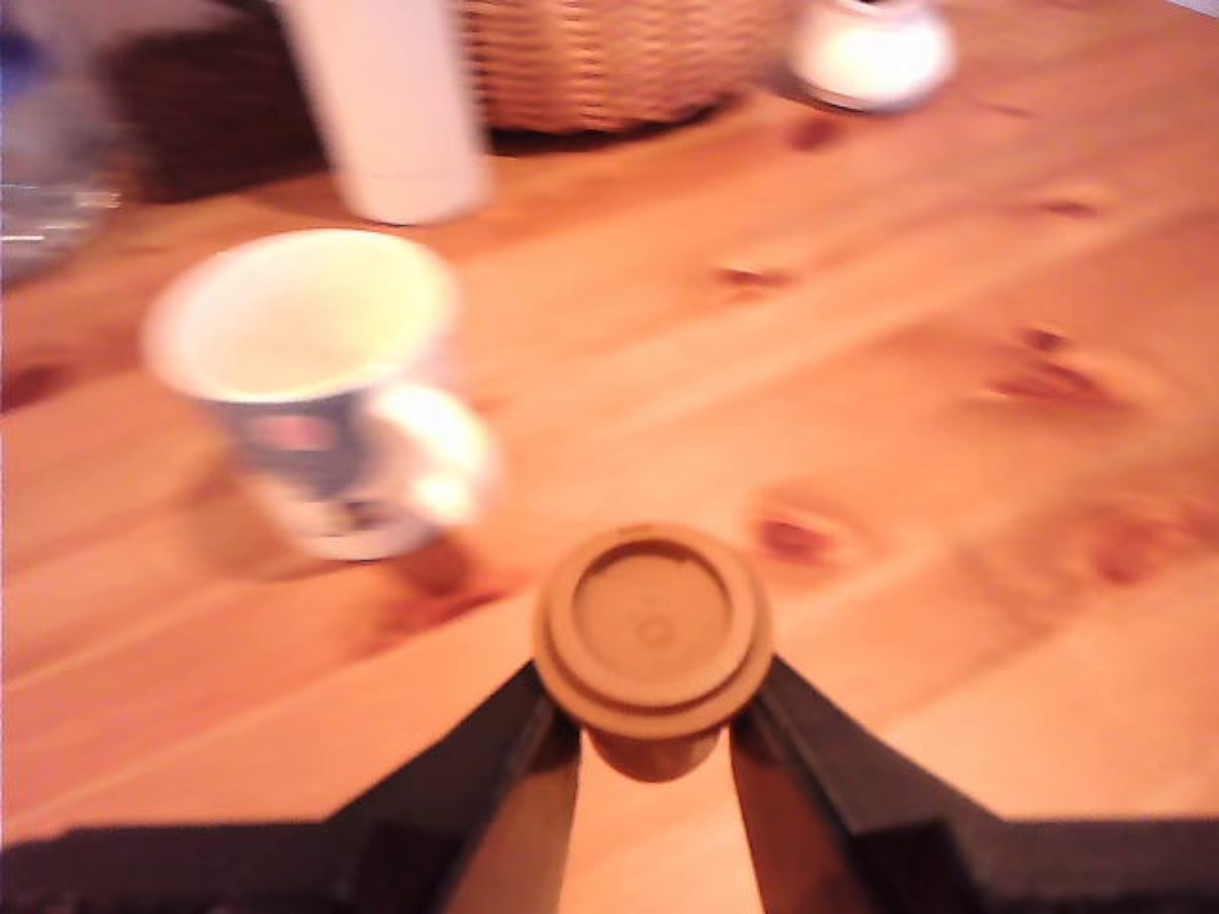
Query: What depth does the camera see the wooden table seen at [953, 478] at? Give it in cm. Say it as you would aloud.
Result: Thirty centimetres
Query: Width across the brown coffee capsule, please. Give it in cm. Say it as you would aloud.
Result: Three centimetres
Query: How far back from the lens is the brown coffee capsule? Give it in cm. Say it as you would aloud.
Result: Eleven centimetres
